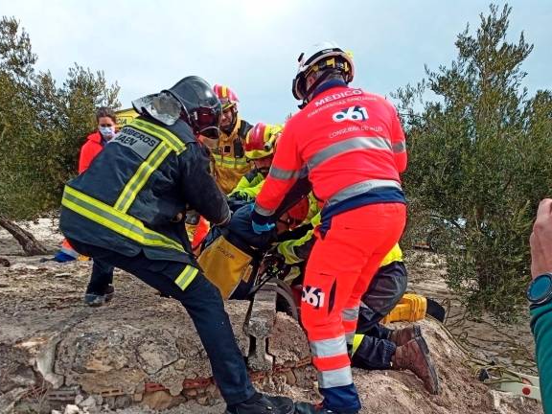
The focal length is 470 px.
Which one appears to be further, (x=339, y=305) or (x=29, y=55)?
(x=29, y=55)

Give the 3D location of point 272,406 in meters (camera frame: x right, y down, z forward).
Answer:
(-0.02, 1.18, 2.77)

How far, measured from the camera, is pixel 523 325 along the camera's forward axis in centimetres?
793

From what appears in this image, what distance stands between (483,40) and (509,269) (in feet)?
13.0

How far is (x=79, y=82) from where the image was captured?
8240 millimetres

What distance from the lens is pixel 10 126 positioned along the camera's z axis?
300 inches

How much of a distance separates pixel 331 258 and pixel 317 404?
0.97 metres

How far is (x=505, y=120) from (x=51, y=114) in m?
7.35

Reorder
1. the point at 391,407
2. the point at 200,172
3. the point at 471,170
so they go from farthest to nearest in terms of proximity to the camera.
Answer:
1. the point at 471,170
2. the point at 391,407
3. the point at 200,172

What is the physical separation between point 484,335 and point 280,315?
490 centimetres

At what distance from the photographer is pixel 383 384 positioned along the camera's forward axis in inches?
141

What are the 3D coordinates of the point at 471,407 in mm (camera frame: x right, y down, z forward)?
(1634, 1676, 3986)

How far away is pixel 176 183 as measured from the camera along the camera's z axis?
9.27 ft

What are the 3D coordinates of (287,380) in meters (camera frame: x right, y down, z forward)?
(0.09, 1.30, 3.53)

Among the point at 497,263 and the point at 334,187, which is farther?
the point at 497,263

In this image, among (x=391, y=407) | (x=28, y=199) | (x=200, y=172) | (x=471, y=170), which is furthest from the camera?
(x=28, y=199)

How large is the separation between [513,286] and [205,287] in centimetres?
529

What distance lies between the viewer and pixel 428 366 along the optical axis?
3.75 meters

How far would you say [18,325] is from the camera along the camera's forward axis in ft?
11.0

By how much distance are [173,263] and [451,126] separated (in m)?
5.43

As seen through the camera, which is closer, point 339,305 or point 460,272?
point 339,305

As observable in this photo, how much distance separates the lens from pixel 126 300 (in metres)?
4.06

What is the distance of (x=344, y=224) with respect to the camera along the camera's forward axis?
280 centimetres
